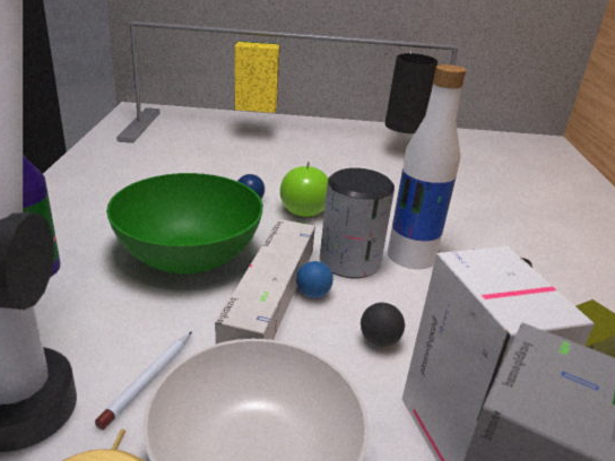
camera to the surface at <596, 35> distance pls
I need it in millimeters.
Maybe 1031 mm.
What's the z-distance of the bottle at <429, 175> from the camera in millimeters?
The bottle at <429, 175> sits about 605 mm away.
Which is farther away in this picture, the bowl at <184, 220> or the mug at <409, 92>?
The mug is further away.
